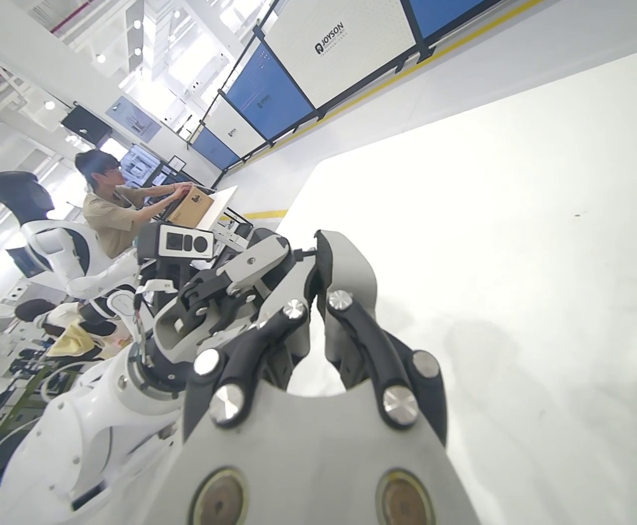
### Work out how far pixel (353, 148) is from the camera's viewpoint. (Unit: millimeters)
about 1926 mm

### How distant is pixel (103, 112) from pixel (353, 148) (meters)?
about 4.54 m

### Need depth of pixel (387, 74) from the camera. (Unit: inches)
about 85 in

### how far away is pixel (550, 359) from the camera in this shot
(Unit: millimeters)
about 179 mm

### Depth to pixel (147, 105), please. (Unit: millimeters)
about 4305 mm

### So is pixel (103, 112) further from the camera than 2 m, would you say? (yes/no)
yes

